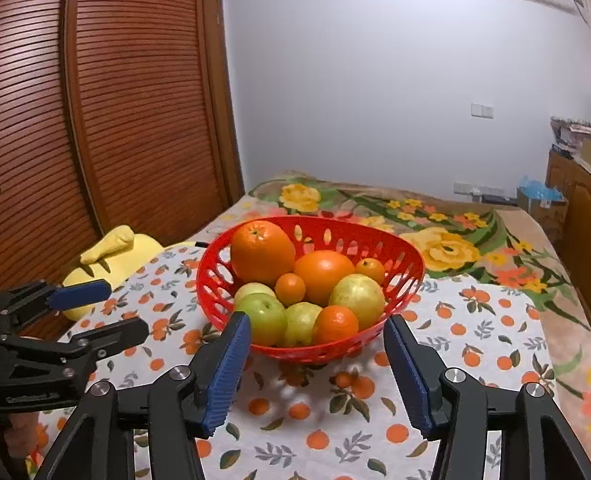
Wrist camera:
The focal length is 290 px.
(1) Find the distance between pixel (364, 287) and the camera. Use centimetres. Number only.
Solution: 28
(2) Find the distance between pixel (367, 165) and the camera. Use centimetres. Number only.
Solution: 212
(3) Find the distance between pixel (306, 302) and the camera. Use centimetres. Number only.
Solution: 30
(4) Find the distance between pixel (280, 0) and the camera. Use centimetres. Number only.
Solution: 165
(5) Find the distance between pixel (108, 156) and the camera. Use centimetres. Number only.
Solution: 80
